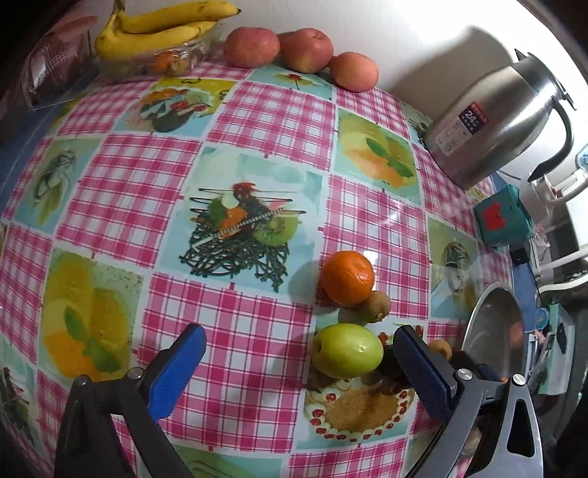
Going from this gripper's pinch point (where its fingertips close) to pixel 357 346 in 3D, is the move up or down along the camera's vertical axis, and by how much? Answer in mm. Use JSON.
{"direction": "down", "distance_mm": 20}

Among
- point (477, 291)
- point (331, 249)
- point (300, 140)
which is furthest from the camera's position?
point (477, 291)

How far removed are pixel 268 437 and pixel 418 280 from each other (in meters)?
0.19

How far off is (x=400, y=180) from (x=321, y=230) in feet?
0.42

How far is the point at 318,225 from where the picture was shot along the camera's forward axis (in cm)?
18.3

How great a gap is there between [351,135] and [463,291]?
0.23 meters

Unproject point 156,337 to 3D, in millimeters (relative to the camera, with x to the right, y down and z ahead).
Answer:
(-98, 54, 128)

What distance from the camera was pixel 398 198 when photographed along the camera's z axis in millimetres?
220

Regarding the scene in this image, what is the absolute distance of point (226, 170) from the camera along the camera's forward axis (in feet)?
0.57

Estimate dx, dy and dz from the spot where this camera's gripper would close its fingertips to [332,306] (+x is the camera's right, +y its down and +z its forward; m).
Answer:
(0.026, 0.002, 0.038)

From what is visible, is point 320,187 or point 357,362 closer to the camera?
point 357,362

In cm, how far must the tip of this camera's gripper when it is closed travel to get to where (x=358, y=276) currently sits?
4.9

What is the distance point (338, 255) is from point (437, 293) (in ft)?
0.44

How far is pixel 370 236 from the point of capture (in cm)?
19.5

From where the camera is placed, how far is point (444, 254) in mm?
220

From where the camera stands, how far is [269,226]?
172 mm

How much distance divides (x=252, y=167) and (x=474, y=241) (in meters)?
0.30

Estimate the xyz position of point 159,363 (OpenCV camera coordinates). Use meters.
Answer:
(-0.054, 0.041, 0.070)

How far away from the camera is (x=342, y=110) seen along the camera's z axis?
0.780ft

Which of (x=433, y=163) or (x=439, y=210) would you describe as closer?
(x=439, y=210)

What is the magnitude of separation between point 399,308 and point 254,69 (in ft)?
1.14

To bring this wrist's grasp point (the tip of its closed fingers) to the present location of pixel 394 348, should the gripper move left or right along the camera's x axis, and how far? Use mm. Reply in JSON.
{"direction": "right", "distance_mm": 52}

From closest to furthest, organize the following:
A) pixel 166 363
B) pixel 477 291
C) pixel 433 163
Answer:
pixel 166 363, pixel 477 291, pixel 433 163

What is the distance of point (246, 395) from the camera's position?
0.14 meters

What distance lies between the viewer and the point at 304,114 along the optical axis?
0.21 m

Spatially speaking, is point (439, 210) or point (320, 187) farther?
point (439, 210)

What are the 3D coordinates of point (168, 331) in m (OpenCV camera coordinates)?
(-0.090, 0.050, 0.132)
